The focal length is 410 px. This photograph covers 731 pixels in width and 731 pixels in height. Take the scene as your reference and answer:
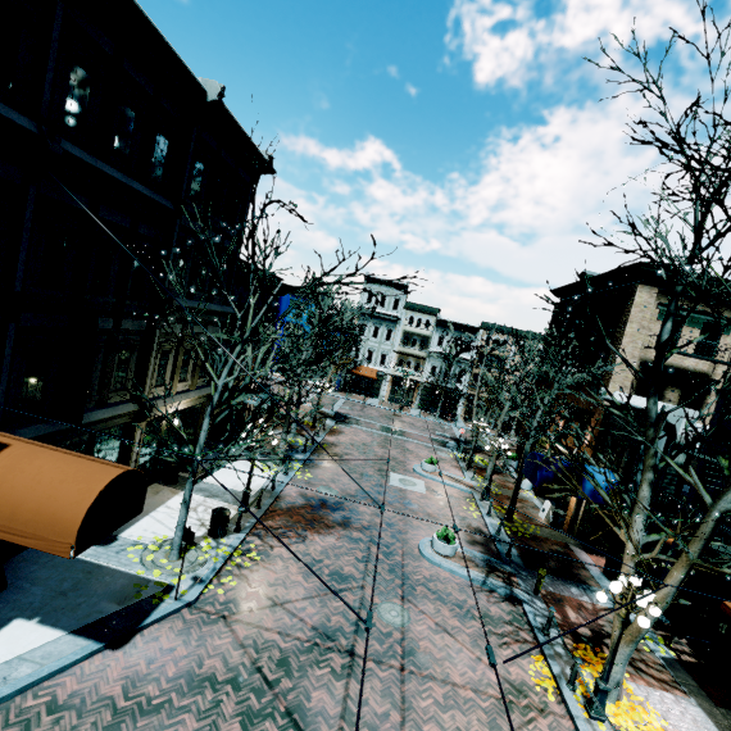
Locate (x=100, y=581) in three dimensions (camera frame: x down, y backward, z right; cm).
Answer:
(564, -1061, -688)

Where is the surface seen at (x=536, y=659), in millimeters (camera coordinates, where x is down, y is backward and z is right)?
(8439, -11679, 4899)

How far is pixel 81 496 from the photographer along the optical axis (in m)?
7.18

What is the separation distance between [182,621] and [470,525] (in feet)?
45.1

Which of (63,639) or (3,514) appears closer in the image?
(3,514)

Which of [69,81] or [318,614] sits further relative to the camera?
[318,614]

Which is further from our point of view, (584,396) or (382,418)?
(382,418)

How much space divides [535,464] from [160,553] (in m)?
14.9

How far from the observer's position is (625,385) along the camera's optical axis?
66.4ft

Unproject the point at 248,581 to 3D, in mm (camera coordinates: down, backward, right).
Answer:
(6446, -12132, -3484)

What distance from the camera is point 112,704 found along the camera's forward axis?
7792 millimetres

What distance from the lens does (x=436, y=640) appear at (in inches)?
454

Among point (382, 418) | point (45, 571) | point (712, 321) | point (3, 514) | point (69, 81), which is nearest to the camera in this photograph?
point (3, 514)

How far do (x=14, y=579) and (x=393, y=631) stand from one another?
9.77 metres

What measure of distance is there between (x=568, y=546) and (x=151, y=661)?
18.2 meters

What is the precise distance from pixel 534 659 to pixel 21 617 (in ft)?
42.8

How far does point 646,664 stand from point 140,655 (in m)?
14.2

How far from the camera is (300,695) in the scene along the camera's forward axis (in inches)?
350

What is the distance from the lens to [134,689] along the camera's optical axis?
26.8ft

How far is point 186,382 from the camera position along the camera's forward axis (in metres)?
17.0

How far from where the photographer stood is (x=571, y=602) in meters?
14.9

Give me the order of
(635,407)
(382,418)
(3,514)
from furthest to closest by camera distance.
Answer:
1. (382,418)
2. (635,407)
3. (3,514)

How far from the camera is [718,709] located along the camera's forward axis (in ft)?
36.7
